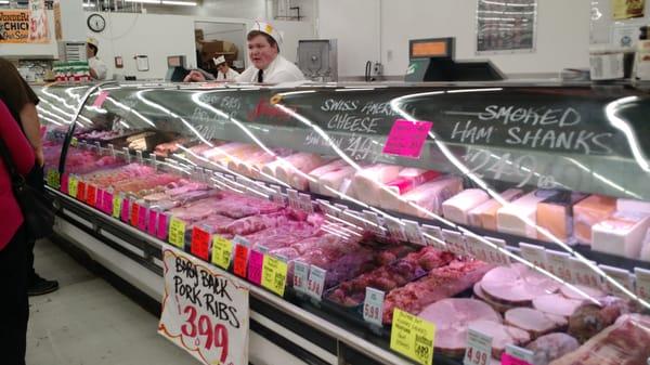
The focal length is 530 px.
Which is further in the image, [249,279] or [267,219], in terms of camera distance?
[267,219]

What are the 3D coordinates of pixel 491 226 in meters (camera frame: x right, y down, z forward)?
(0.54, 0.14, 1.72)

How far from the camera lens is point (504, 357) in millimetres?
1399

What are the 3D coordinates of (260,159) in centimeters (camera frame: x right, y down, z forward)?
(-33, -12, 277)

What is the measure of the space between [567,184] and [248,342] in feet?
4.63

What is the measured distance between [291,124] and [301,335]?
3.55 ft

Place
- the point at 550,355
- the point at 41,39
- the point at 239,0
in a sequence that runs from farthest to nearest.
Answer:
the point at 239,0
the point at 41,39
the point at 550,355

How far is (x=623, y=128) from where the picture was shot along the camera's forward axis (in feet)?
4.84

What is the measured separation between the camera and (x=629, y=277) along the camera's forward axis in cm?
142

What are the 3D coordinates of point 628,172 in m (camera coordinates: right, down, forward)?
(0.83, -0.03, 1.46)

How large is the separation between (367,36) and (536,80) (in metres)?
8.29

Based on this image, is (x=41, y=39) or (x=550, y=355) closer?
(x=550, y=355)

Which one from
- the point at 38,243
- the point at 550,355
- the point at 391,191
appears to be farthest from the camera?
the point at 38,243

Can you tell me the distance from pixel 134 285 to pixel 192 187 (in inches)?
32.3

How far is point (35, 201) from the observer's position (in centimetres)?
250

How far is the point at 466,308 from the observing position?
178cm

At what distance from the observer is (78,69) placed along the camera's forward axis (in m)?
5.54

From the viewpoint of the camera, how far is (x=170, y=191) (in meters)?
3.28

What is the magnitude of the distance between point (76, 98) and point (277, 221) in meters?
2.69

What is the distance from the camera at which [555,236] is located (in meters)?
1.60

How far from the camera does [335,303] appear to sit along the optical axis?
1.89 m

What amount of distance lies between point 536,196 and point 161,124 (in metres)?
2.67

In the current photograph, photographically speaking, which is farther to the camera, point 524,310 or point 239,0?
point 239,0
